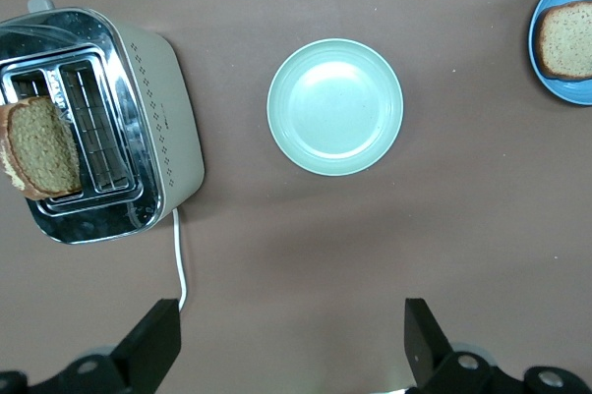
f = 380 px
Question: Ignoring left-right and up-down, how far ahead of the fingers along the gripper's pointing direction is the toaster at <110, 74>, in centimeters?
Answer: 24

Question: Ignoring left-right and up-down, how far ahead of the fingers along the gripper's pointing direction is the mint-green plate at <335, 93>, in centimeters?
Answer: 42

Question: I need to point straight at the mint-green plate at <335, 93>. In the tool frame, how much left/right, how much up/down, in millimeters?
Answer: right by 36, up by 128

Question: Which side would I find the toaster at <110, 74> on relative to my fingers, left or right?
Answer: left

